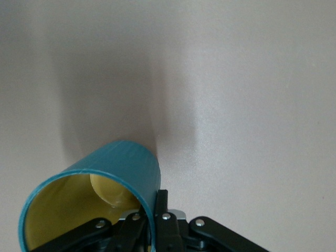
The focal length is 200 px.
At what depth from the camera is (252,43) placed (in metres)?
0.193

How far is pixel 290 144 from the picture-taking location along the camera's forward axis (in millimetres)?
211

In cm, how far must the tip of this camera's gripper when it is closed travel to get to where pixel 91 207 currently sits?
5.9

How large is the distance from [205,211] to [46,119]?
0.192 m

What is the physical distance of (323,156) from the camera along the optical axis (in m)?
0.214

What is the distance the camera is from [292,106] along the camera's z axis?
0.204 metres

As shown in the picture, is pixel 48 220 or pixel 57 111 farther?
pixel 57 111

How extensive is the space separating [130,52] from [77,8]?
61 millimetres

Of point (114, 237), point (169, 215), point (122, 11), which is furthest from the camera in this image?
point (122, 11)

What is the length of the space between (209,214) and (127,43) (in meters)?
0.196

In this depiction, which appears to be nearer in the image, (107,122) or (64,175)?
(64,175)

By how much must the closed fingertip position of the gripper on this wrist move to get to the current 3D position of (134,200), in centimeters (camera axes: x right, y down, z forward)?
(-2.3, 1.1, 3.1)

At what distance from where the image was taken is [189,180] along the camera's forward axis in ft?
0.705

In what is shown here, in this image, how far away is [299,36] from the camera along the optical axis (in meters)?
0.193

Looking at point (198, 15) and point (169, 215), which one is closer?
point (169, 215)

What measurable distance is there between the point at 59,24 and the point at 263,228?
298 millimetres

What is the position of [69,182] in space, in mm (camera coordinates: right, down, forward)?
(-80, 44, 162)

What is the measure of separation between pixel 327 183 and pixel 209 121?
0.149 metres

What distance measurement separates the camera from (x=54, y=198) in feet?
0.465

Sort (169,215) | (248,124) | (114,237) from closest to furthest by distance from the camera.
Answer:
(114,237) → (169,215) → (248,124)

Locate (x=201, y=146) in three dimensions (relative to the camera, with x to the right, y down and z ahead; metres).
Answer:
(0.033, 0.020, 0.209)

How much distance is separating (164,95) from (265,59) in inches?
4.09

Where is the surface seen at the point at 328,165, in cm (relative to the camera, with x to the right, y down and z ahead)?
(17.1, 4.2, 21.6)

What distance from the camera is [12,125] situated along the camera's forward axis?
200 mm

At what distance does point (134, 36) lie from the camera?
0.189m

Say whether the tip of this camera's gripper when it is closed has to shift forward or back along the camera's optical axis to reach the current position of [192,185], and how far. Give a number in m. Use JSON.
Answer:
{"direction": "forward", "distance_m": 0.052}

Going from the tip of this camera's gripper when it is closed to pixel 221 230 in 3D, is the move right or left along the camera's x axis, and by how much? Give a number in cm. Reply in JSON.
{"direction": "right", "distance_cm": 3.8}
